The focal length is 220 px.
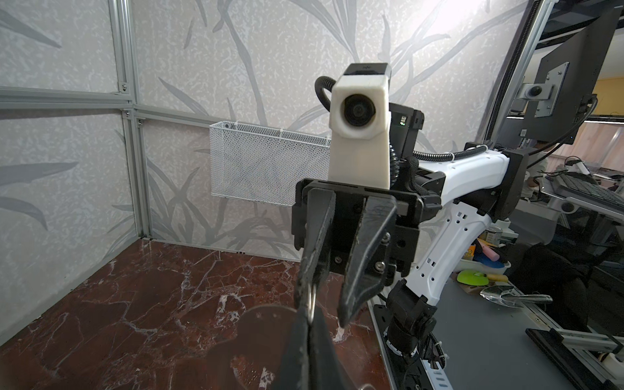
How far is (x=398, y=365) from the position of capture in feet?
1.52

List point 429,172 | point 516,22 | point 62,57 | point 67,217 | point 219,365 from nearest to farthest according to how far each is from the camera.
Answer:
point 429,172, point 219,365, point 62,57, point 67,217, point 516,22

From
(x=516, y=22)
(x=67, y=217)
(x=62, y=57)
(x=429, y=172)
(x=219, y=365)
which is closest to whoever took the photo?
(x=429, y=172)

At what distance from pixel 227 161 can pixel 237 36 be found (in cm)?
31.2

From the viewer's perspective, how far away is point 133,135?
0.63 meters

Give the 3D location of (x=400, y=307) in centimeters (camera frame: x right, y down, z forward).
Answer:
(17.9, 21.4, 45.0)

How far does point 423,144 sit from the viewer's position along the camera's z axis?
2.237 ft

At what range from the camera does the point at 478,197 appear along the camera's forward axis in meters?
0.41

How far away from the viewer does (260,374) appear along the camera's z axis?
0.41m

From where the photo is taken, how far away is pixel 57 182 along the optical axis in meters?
0.48

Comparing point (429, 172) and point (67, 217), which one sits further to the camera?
point (67, 217)

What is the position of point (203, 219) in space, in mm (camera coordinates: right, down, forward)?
(-374, 80, 757)

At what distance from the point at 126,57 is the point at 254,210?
515 mm

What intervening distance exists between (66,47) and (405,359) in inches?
37.30

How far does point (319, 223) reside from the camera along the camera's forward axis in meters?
0.14

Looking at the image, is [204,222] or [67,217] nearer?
[67,217]

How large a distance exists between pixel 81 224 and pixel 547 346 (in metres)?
1.21

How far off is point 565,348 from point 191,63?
1.21 metres

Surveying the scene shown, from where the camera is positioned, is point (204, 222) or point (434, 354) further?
point (204, 222)

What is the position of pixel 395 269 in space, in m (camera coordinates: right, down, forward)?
(0.065, 0.055, 0.174)

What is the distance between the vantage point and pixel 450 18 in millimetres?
576

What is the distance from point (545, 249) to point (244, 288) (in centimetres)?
139.3

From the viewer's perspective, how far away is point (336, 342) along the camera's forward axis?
1.626ft
